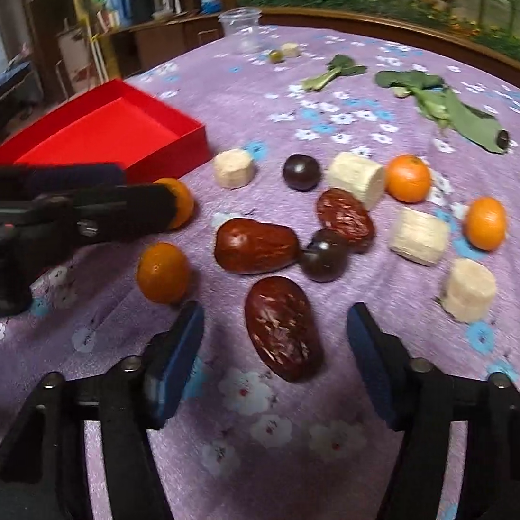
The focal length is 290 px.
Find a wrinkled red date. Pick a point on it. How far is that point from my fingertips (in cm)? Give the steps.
Where the fingertips would meet: pixel (276, 311), depth: about 12.9 cm
Wrinkled red date: pixel (282, 327), depth: about 11.8 cm
Ahead = object depth - fingertip depth = 11.8 - 12.9 = -1.1 cm
Right of the fingertips: about 0.2 cm
Down from the fingertips: about 0.4 cm
Straight-line distance = sqrt(ahead^2 + right^2 + down^2) = sqrt((-1.1)^2 + 0.2^2 + 0.4^2) = 1.2 cm
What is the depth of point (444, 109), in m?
0.263
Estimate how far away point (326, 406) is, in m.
0.116
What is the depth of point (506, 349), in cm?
12.1
